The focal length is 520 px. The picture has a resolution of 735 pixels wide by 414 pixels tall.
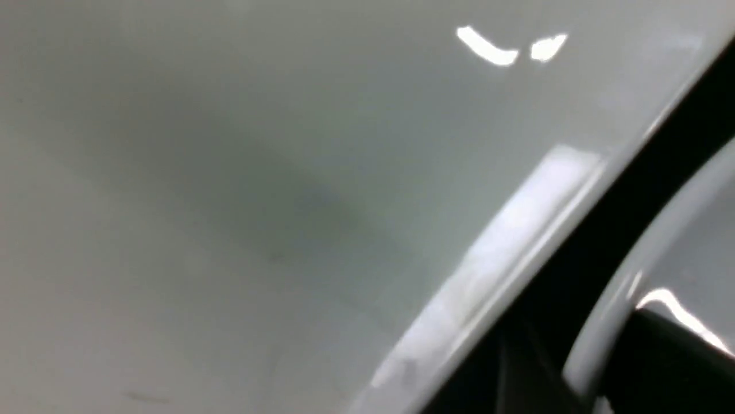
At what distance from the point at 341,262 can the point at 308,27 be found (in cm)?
4.4

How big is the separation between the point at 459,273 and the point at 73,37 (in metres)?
0.080

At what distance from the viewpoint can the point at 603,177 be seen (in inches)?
4.07

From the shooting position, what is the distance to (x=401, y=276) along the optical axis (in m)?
0.106

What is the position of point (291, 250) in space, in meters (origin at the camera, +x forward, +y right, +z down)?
(0.100, -0.017, 0.007)

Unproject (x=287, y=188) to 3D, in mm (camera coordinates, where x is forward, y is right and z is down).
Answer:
(96, -17, -5)

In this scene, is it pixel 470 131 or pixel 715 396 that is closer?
pixel 715 396

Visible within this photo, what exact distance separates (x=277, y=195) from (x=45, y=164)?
0.126ft

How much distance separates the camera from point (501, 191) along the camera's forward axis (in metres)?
0.102

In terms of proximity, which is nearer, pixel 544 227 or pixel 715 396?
pixel 715 396

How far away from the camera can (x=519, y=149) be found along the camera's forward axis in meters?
0.100

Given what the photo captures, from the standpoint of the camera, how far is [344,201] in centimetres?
9.8

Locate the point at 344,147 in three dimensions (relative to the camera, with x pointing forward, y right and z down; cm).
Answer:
(9.5, -0.6, -1.3)

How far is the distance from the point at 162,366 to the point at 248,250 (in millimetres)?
30

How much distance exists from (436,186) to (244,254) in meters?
0.039

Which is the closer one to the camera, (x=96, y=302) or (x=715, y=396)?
(x=715, y=396)

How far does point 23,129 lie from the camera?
0.085m

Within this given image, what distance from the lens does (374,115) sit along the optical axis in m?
0.094

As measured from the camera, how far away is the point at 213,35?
0.280 feet

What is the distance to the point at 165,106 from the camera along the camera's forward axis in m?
0.088

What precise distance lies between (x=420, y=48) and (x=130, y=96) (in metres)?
0.049
